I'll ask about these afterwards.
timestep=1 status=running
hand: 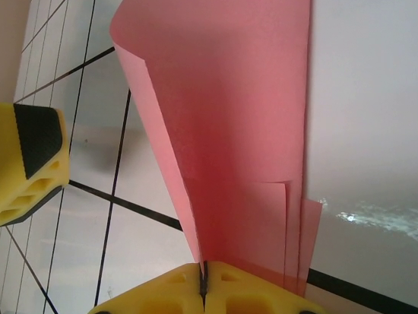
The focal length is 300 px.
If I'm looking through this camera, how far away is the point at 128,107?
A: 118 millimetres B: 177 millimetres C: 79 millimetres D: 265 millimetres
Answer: B
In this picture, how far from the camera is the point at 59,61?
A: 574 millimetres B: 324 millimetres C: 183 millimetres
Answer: B
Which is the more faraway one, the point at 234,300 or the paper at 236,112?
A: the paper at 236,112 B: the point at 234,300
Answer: A
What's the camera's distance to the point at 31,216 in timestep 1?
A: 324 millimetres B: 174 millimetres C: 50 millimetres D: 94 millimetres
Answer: A
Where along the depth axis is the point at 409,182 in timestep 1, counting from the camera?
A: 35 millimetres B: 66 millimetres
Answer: B
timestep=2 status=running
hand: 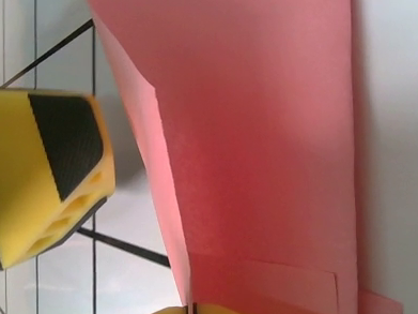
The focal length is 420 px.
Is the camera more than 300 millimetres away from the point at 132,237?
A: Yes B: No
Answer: B
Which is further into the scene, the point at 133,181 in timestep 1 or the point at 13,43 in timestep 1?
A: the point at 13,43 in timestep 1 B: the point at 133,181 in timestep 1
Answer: A
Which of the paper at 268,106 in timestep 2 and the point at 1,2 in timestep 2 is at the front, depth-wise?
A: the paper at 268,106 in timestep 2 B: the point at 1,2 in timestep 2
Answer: A
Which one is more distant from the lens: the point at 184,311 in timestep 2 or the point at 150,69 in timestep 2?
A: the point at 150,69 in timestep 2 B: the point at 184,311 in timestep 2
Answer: A
